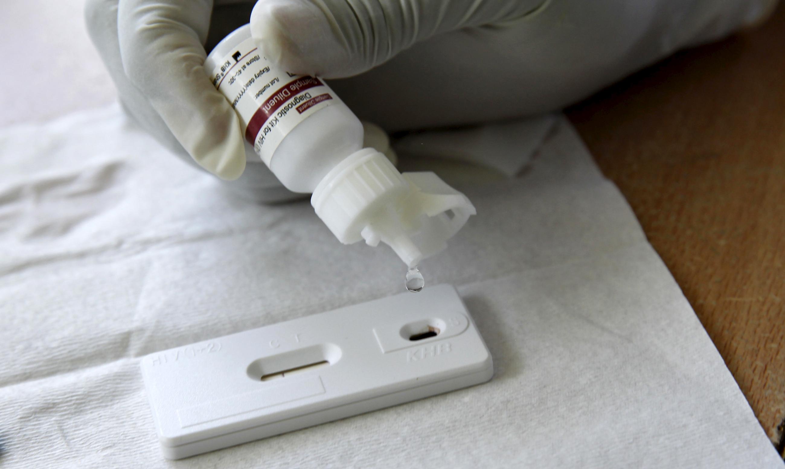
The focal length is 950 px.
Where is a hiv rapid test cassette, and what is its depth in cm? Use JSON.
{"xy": [313, 370], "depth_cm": 20.6}
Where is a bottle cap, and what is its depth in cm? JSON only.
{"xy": [389, 207], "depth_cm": 19.1}
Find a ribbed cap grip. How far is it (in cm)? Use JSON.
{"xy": [356, 192], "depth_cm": 18.5}
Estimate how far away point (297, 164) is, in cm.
18.8
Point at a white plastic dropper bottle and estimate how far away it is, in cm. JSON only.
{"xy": [332, 156], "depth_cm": 19.1}
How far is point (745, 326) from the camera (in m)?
0.22
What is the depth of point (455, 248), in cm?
24.4
